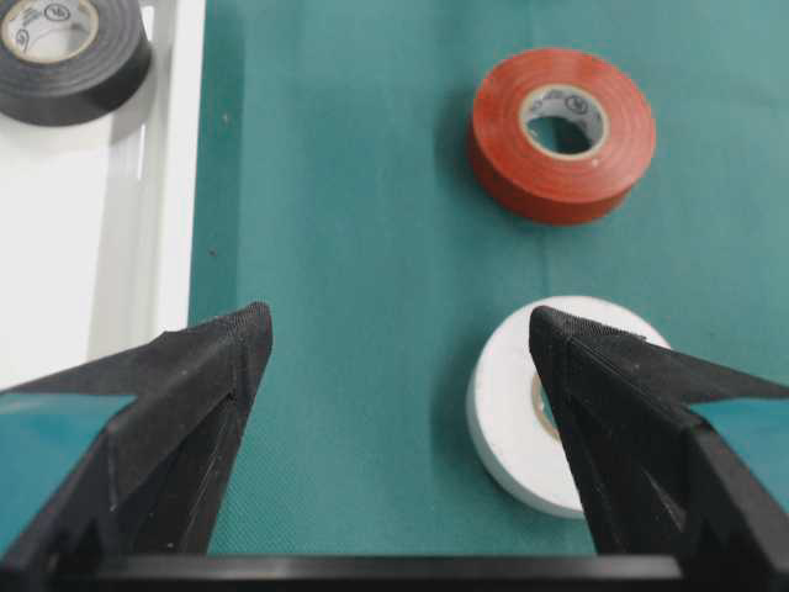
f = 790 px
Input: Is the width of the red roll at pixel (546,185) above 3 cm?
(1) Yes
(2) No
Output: (1)
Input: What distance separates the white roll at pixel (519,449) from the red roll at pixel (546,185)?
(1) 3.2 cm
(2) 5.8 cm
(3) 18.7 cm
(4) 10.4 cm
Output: (4)
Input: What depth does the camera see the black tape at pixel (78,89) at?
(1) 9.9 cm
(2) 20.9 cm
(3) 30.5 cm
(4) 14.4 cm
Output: (3)
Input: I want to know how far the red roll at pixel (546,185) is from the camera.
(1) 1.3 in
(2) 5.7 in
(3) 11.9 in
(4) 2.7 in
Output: (3)
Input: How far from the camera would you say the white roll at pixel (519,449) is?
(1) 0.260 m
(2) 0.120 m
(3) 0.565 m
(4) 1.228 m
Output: (1)
